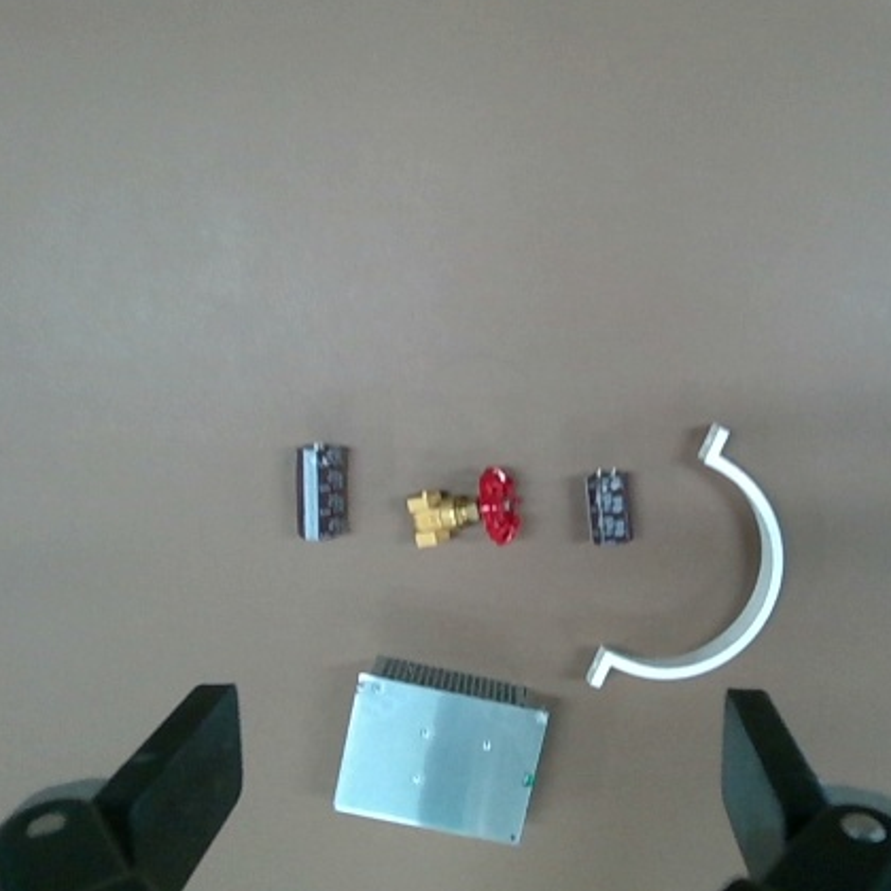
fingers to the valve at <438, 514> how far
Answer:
about 39.1 cm
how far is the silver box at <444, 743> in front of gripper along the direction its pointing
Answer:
about 37.2 cm
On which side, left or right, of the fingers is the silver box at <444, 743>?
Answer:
left
